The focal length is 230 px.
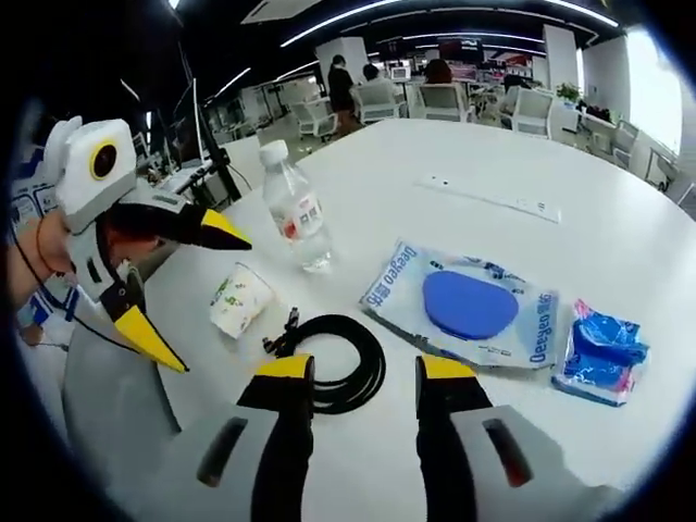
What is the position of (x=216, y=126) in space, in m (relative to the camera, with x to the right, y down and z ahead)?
(-3.225, -2.840, 3.816)

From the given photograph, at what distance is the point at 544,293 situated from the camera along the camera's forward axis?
0.636 ft

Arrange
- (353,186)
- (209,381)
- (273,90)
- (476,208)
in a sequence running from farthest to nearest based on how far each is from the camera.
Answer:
(273,90) > (353,186) > (476,208) > (209,381)

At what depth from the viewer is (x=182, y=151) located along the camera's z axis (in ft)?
1.74

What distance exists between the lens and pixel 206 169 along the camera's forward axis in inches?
18.17

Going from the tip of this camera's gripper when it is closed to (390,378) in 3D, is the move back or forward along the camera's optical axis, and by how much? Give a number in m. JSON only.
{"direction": "forward", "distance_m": 0.062}

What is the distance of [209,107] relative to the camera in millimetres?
3497

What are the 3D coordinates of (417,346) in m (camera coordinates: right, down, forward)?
(0.056, 0.092, 0.208)

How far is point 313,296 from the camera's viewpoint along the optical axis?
0.28 meters

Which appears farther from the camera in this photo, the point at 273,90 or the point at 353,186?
the point at 273,90

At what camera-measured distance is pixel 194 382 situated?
20.5cm

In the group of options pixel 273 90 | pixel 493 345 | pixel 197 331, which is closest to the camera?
pixel 493 345

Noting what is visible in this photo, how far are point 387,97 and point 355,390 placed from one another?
298.9 cm

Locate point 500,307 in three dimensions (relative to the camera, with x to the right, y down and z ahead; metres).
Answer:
(0.146, 0.056, 0.202)

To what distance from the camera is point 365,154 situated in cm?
62.3

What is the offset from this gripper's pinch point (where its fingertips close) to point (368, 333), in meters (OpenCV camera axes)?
(-0.004, 0.026, 0.095)

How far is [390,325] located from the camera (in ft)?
0.76

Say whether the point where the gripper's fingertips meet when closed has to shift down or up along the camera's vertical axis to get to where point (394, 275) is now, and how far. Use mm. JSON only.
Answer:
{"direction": "up", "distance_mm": 30}

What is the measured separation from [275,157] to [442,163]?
41.4cm

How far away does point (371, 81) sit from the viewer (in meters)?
2.29

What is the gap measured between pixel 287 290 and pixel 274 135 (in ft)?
16.32

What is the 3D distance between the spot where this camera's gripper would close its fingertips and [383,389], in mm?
89

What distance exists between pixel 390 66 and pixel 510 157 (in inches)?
138.32

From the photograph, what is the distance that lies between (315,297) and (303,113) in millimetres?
3249

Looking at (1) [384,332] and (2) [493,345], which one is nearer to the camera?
(2) [493,345]

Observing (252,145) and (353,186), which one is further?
(252,145)

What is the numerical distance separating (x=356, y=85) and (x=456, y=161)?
8.851 feet
